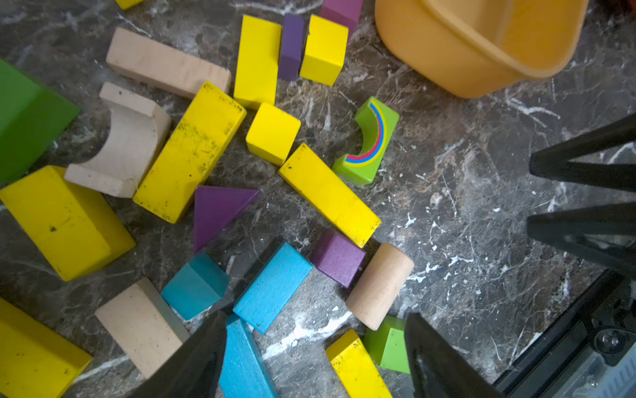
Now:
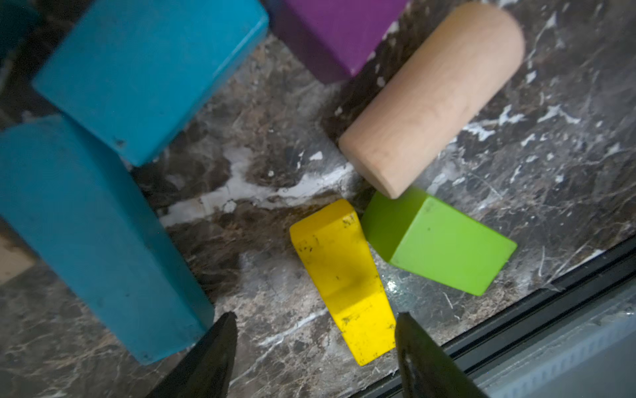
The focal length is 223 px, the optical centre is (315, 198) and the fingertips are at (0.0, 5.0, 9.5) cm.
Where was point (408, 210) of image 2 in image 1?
[383, 335]
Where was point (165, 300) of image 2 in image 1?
out of view
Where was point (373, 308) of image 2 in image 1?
out of view
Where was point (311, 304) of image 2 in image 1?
out of view
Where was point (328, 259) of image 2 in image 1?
[349, 367]
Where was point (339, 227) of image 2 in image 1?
[352, 347]
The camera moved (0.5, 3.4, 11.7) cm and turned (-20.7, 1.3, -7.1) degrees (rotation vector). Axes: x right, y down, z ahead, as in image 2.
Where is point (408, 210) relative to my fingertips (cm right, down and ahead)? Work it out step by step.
Same point in image 1: (383, 335)
Lens distortion: small, but non-square pixels can throw off triangulation
Depth ≈ 8.6 cm
Right of the camera = (x - centre x) × depth / focal length = (408 - 315) × 8.6 / 223 = 3.6 cm
Down from the camera = (y - centre y) × depth / focal length = (210 - 198) × 8.6 / 223 = 0.5 cm
Offset = (right, down, depth) - fingertips = (3.6, 0.5, 8.6) - (0.0, 5.0, 9.5) = (3.6, -4.5, -0.9) cm
Would closing now pinch that exact spot? no
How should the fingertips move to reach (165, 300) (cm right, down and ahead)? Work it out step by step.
Same point in image 1: out of view, so can't triangulate
Depth ≈ 8.5 cm
Right of the camera ≈ -5.8 cm
Down from the camera ≈ 3.7 cm
Offset = (right, down, depth) - fingertips = (-5.8, 3.7, 8.5) - (0.0, 5.0, 9.5) = (-5.8, -1.3, -1.0) cm
Would closing now pinch that exact spot? no
